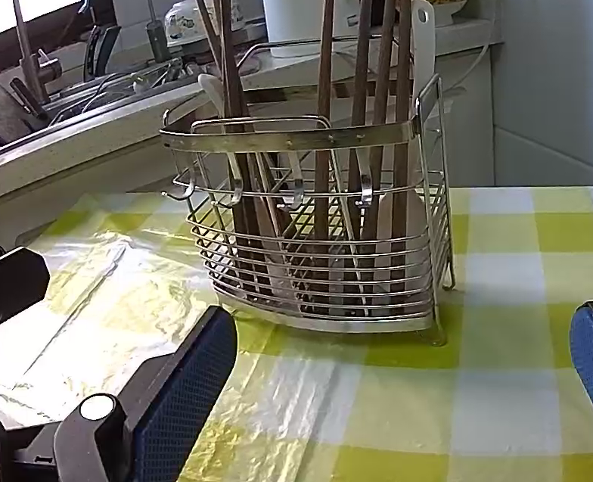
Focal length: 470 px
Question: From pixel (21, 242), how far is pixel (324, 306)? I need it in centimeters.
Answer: Looks like 55.1 cm.

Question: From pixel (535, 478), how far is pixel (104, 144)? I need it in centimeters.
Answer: Looks like 58.3 cm.

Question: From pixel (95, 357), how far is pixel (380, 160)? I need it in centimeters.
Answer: Looks like 26.6 cm.

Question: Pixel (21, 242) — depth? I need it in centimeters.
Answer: About 61.6 cm.

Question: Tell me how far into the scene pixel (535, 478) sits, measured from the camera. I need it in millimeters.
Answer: Its depth is about 183 mm.

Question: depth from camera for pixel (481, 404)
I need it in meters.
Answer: It's 0.229 m away.

